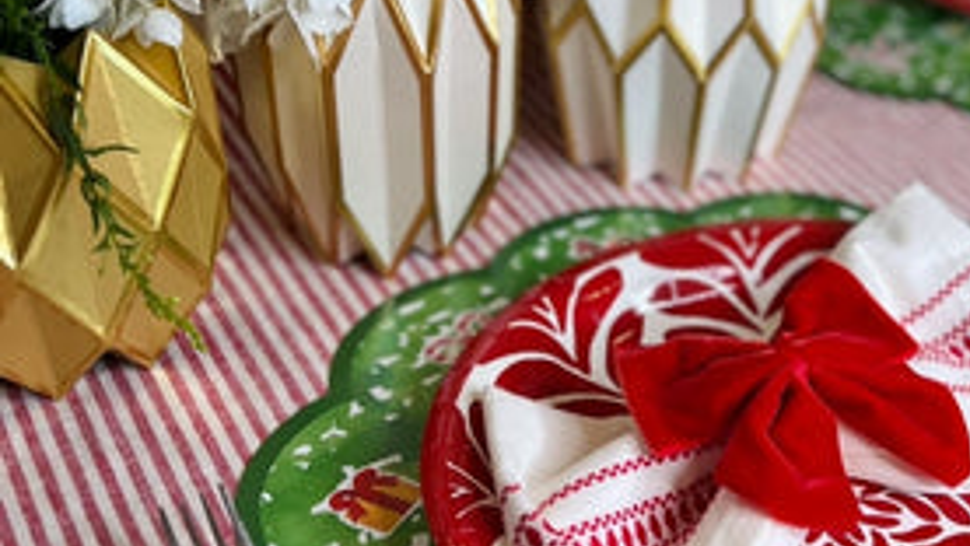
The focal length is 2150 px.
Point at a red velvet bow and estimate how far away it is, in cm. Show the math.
Pixel: (800, 400)
Edges: (625, 390), (957, 407)
Size in pixels = sqrt((957 - 625)**2 + (407 - 390)**2) = 332 px
Actual size ~ 11.1 cm
Depth = focal length * actual size / size in pixels = 2150 * 11.1 / 332 = 71.9 cm
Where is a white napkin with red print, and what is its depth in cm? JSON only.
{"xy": [726, 544], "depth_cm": 67.2}
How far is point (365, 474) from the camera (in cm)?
73.2
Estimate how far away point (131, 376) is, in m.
0.764
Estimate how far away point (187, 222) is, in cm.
74.9
